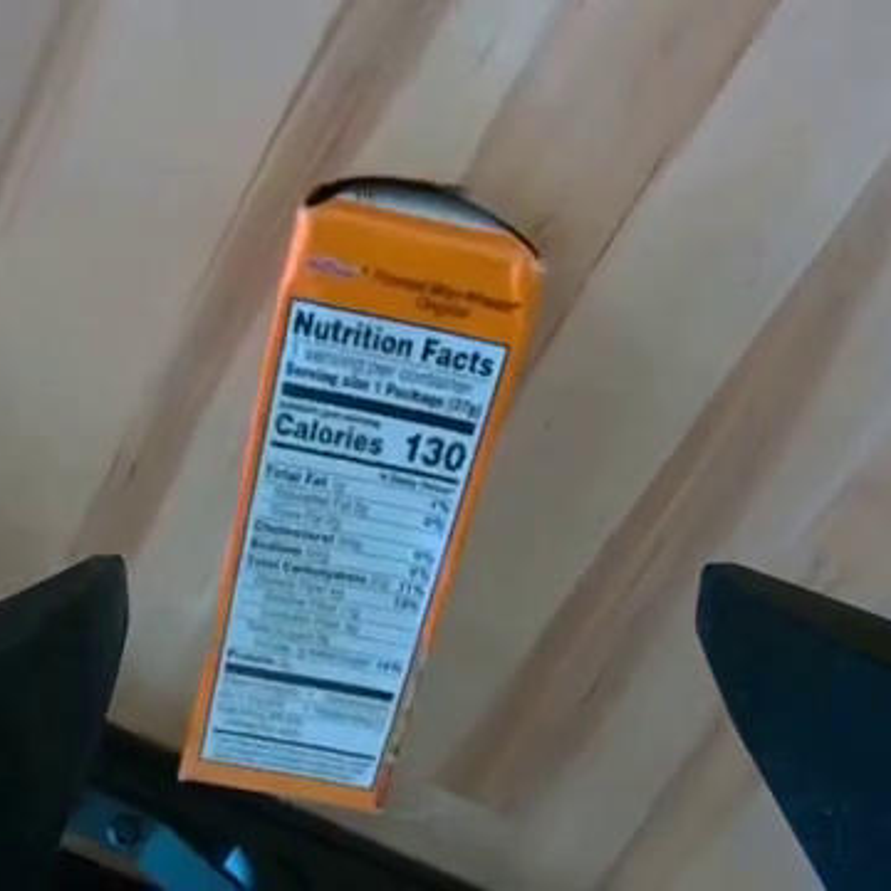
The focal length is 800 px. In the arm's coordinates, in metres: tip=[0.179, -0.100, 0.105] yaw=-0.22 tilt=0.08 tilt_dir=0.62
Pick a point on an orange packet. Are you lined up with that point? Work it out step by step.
Orange packet: at (374, 558)
Spot straight below the gripper: (392, 507)
Offset right in the image: about -0.004 m
Offset up in the image: about -0.011 m
Image right, in the arm's axes = (cos(yaw), sin(yaw)) = (cos(-0.22), sin(-0.22)) = (0.976, -0.218)
Image up, in the arm's axes = (-sin(yaw), cos(yaw)) = (0.218, 0.976)
Move = offset right * image right + offset up * image up = -0.004 * (0.976, -0.218) + (-0.011) * (0.218, 0.976) = (-0.006, -0.010) m
New position = tip + move = (0.179, -0.100) + (-0.006, -0.010) = (0.173, -0.110) m
Distance to move = sqrt((-0.006)^2 + (-0.010)^2) = 0.012 m
Lined up (within 0.02 m)? 0.012 < 0.02, so yes
